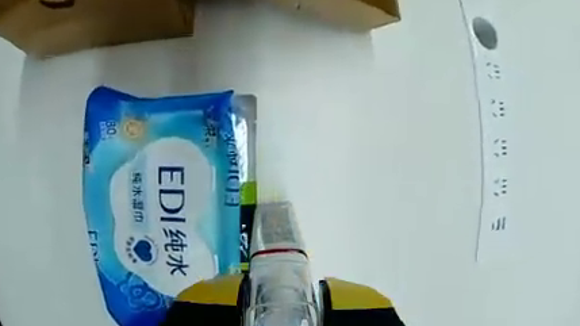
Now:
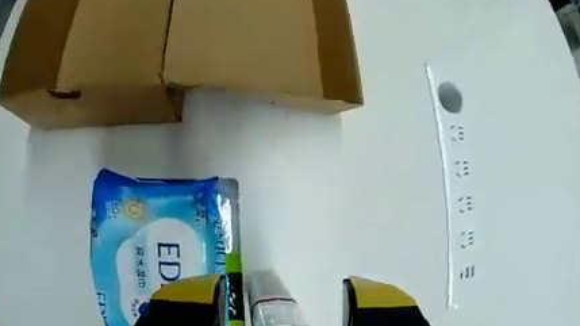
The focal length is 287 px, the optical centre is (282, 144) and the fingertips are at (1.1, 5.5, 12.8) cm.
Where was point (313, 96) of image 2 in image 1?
out of view
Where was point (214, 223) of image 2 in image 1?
[227, 141]
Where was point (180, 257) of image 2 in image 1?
[185, 184]
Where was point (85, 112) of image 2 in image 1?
[84, 28]
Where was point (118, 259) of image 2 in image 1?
[112, 188]
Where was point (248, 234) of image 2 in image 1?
[264, 159]
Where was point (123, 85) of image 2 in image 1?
out of view
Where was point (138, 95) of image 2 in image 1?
[144, 2]
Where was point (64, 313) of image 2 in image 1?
[55, 259]
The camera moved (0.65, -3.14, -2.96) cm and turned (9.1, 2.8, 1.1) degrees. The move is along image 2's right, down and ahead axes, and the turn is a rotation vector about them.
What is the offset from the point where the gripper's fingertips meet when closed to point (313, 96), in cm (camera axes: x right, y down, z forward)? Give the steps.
Same point in image 1: out of view, so can't triangulate
Depth by eye ≈ 20.1 cm
Right of the camera = (x − centre x) × depth / focal length = (313 − 282) × 20.1 / 287 = 2.2 cm
Down from the camera = (y − centre y) × depth / focal length = (96 − 144) × 20.1 / 287 = -3.4 cm
From the fingertips = (right, down, depth) − fingertips = (2.2, -3.4, 20.1) − (1.1, 5.5, 12.8) = (1.1, -8.9, 7.3) cm
Between the fingers? no
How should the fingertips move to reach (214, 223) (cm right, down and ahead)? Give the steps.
Same point in image 1: (227, 141)
Lens distortion: too large to triangulate
Depth by eye ≈ 19.9 cm
Right of the camera ≈ -4.9 cm
Down from the camera ≈ 5.8 cm
From the fingertips = (right, down, depth) − fingertips = (-4.9, 5.8, 19.9) − (1.1, 5.5, 12.8) = (-6.0, 0.3, 7.1) cm
Between the fingers? no
